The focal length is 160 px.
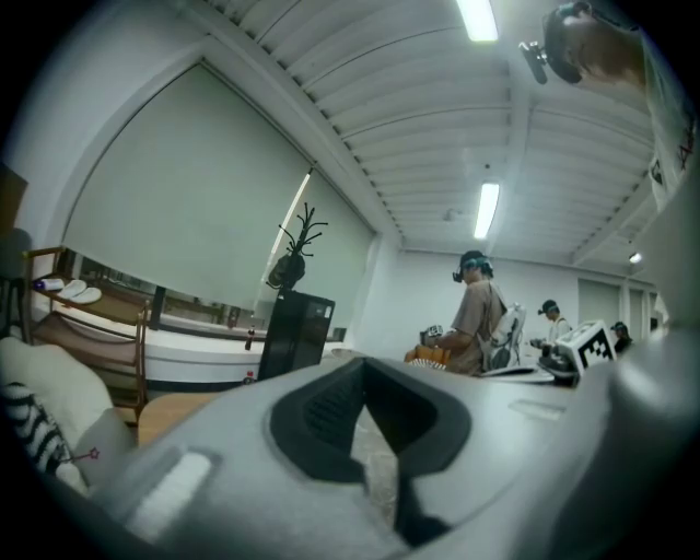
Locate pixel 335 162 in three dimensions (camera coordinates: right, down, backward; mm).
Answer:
(-236, -1339, -1733)

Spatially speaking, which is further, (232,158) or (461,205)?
(461,205)

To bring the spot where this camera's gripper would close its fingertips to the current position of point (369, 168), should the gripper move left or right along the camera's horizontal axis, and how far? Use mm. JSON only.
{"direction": "right", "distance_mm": 180}

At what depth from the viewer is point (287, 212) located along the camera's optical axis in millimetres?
1576

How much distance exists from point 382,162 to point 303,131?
99.6 cm

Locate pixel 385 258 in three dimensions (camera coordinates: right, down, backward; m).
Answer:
(0.592, -0.310, -3.152)

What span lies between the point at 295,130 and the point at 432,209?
2167mm

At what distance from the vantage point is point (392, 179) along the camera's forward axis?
206.0cm

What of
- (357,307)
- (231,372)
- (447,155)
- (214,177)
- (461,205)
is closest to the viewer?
(214,177)

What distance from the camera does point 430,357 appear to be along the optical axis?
2.576 meters

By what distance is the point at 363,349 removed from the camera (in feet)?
9.340

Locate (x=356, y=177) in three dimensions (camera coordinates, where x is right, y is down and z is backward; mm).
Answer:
(12, -1252, -1945)

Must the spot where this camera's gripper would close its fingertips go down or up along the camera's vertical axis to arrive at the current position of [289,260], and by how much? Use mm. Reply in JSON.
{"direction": "up", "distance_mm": 158}

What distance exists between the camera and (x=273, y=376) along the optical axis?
1.069 meters

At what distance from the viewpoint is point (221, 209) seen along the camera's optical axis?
105.4 centimetres

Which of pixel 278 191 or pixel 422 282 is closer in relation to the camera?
pixel 278 191

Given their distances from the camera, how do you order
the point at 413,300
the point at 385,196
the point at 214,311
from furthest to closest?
the point at 413,300 → the point at 385,196 → the point at 214,311

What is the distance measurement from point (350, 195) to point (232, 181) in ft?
5.099

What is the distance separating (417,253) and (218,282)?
3.491 metres

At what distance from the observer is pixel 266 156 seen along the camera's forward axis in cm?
125.7

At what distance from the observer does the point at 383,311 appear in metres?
3.338

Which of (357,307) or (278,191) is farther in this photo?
(357,307)

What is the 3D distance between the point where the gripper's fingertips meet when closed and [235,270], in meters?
1.528

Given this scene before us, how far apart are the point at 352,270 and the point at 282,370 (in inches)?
71.04

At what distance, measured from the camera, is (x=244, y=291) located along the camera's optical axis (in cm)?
132.0

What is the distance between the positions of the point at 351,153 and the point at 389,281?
2.472m

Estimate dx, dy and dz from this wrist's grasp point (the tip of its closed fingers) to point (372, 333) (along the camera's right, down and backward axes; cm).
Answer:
(32.5, 107.1, -293.3)
